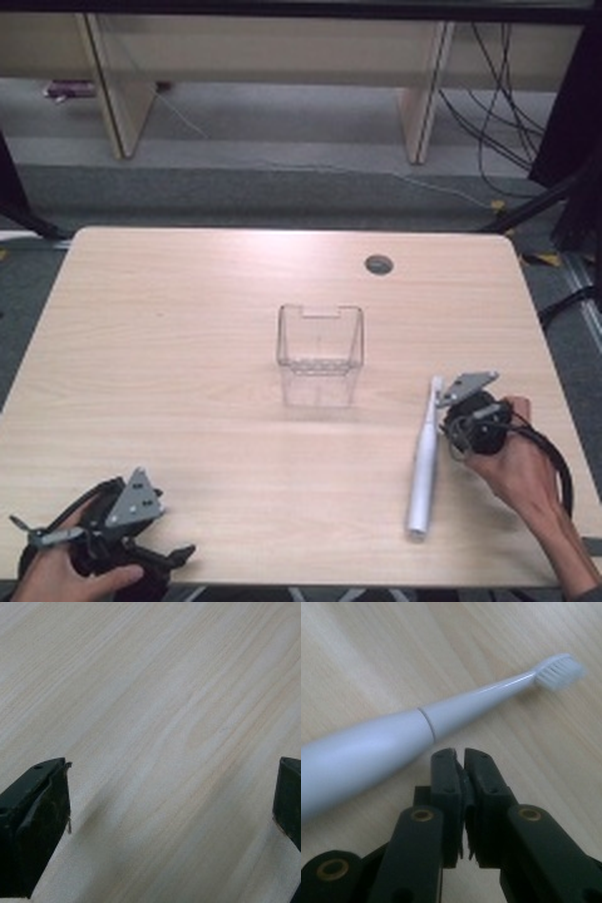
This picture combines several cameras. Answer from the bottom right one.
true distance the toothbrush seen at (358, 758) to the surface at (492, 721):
6.8 centimeters
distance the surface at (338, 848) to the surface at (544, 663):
13.4 centimeters
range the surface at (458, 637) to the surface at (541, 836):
11.2 centimeters
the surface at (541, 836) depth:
6.2 centimeters
